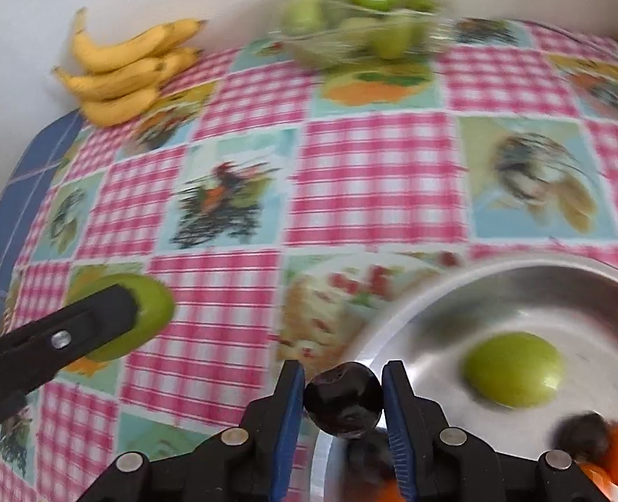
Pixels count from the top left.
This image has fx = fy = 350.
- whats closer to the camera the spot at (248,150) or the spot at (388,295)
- I'd say the spot at (388,295).
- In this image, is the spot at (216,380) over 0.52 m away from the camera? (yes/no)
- No.
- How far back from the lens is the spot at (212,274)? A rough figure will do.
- Its depth is about 0.25 m.
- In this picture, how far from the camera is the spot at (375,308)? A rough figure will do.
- It's roughly 0.21 m from the lens.
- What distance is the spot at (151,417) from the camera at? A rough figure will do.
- I'd estimate 0.21 m.
